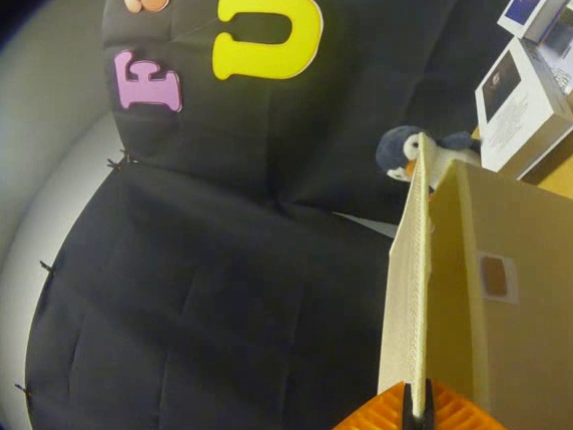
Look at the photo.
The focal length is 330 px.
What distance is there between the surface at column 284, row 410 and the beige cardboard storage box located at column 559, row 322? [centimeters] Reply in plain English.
Around 81.8 centimetres, point to point.
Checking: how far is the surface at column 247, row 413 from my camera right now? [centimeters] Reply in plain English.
Approximately 73.9 centimetres.
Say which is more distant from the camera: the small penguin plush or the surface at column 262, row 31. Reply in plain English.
The surface at column 262, row 31 is further.
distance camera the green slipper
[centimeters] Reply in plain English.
I can't see the green slipper here.
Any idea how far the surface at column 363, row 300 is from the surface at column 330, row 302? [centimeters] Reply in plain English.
Somewhere around 10.7 centimetres.
